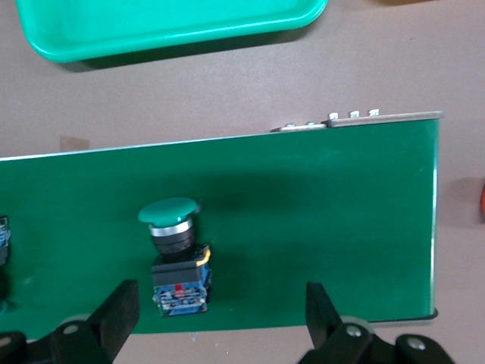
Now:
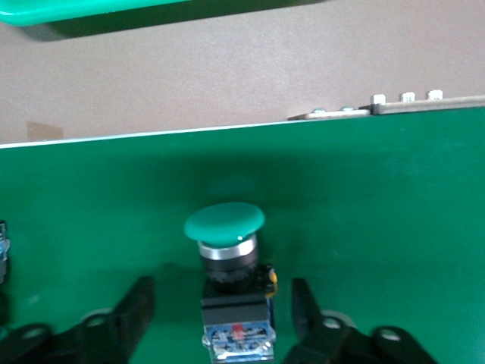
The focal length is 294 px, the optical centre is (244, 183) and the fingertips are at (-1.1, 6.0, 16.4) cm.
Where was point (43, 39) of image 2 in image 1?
[76, 70]
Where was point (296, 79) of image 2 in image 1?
[276, 99]
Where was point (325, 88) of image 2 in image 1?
[299, 106]
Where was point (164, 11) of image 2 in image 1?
[173, 49]
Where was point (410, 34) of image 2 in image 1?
[363, 65]
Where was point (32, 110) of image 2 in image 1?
[64, 126]
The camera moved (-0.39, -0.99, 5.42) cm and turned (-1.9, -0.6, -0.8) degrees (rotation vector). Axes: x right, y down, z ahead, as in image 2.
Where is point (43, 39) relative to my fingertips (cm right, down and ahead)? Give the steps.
Match in image 1: (76, 70)
Lens distortion: small
Without the rotation = (76, 70) rotated by (1.9, 0.6, 0.8) degrees = (79, 57)
Shift in x = 79 − 43 = 36 px
Pixels from centre = 79 − 244 = -165 px
Depth = (focal length × move right − pixels from centre × move ahead) / shift = (294 × (-0.39) − (-165) × 5.42) / 36 = (-114.66 − (-894.3)) / 36 = 779.64 / 36 = 21.7 cm
Right of the camera ≈ -15.0 cm
Down from the camera ≈ -10.7 cm
From the fingertips = (right, down, depth) − fingertips = (-15.0, -10.7, 21.7) − (-1.1, 6.0, 16.4) = (-13.9, -16.7, 5.3) cm
Between the fingers? no
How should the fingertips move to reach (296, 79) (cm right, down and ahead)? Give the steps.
Match in image 1: (276, 99)
Lens distortion: small
Without the rotation = (276, 99) rotated by (1.9, 0.6, 0.8) degrees = (281, 89)
Shift in x = 281 − 296 = -15 px
Pixels from centre = 281 − 244 = 37 px
Depth = (focal length × move right − pixels from centre × move ahead) / shift = (294 × (-0.39) − 37 × 5.42) / (-15) = (-114.66 − 200.54) / (-15) = -315.2 / (-15) = 21.0 cm
Right of the camera = (x − centre x) × depth / focal length = (296 − 244) × 21.0 / 294 = 3.7 cm
Down from the camera = (y − centre y) × depth / focal length = (79 − 183) × 21.0 / 294 = -7.4 cm
From the fingertips = (right, down, depth) − fingertips = (3.7, -7.4, 21.0) − (-1.1, 6.0, 16.4) = (4.8, -13.4, 4.6) cm
Between the fingers? no
